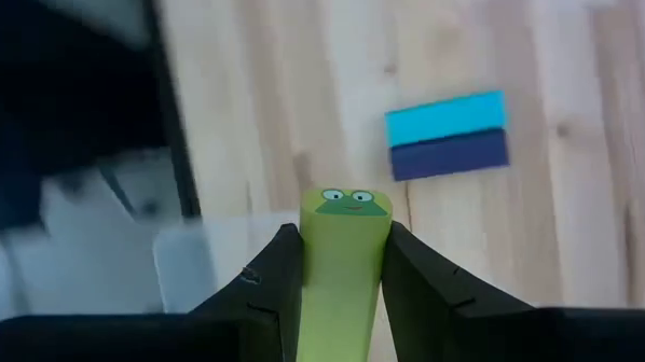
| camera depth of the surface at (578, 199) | 23.2 cm. |
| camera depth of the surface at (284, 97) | 27.6 cm. |
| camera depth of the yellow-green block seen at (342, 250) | 9.3 cm. |
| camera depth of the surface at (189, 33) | 29.0 cm. |
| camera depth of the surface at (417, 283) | 7.5 cm. |
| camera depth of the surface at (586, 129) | 22.6 cm. |
